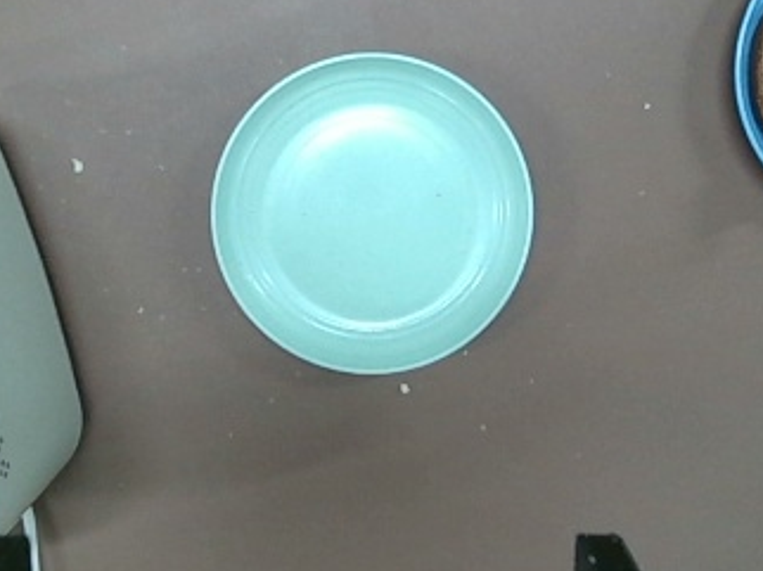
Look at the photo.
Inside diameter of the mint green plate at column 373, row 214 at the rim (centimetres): 18.4
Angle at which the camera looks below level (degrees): 81
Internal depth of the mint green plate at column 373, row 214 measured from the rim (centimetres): 1.5
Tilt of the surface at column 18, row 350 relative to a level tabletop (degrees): 88
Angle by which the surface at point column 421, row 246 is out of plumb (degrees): 88
